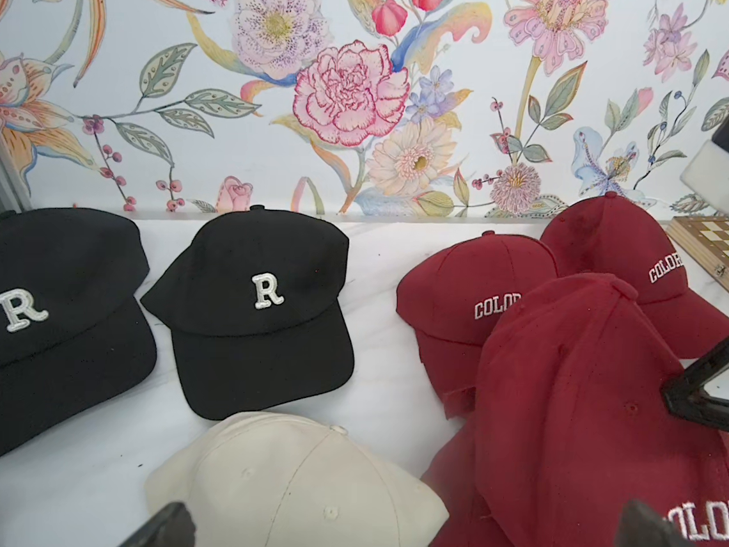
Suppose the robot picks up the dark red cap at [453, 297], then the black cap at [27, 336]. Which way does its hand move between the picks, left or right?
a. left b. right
a.

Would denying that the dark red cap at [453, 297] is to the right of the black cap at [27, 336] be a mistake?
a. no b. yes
b.

